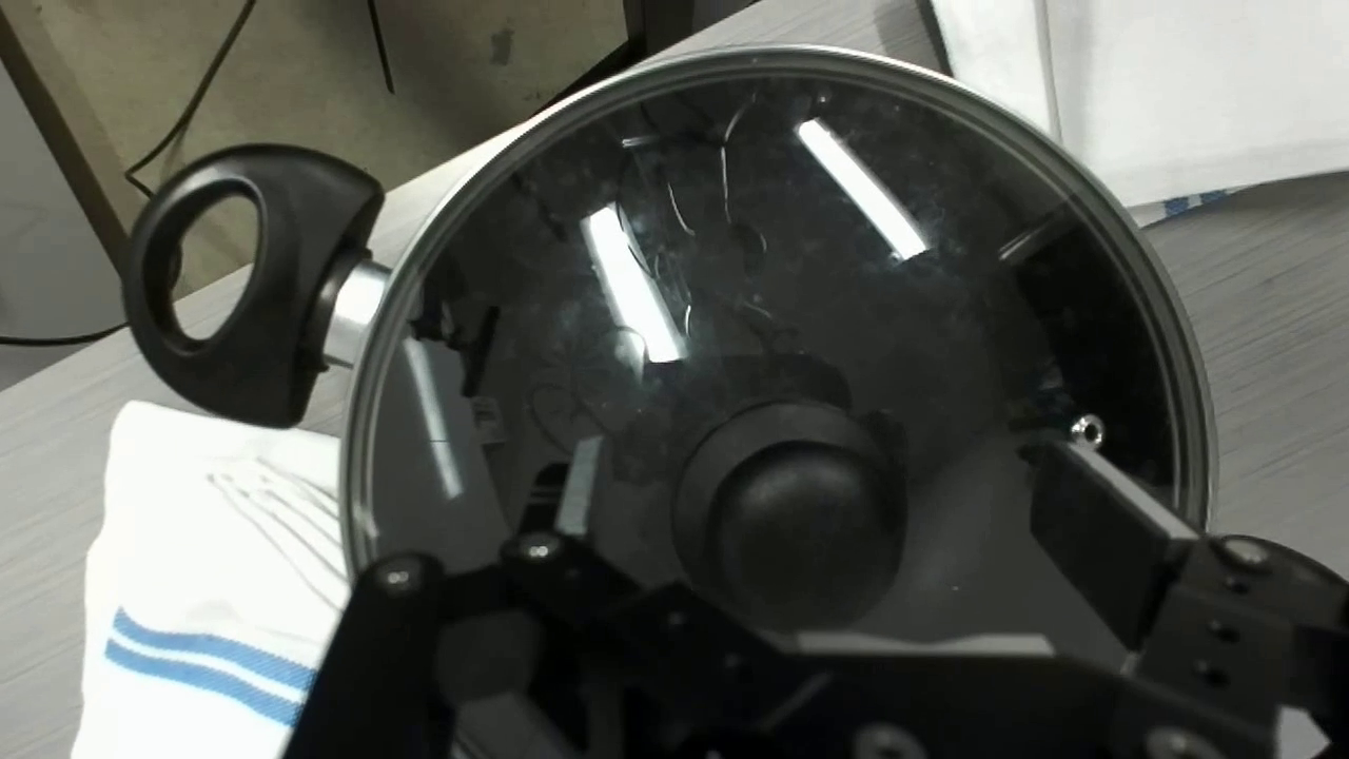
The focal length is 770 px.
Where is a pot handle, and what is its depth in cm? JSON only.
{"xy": [290, 305], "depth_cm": 22.2}
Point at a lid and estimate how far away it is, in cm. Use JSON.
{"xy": [864, 316], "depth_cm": 21.1}
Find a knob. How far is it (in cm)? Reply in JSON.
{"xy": [805, 516], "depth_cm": 17.0}
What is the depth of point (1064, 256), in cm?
21.5
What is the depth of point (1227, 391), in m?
0.325
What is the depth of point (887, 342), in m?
0.211
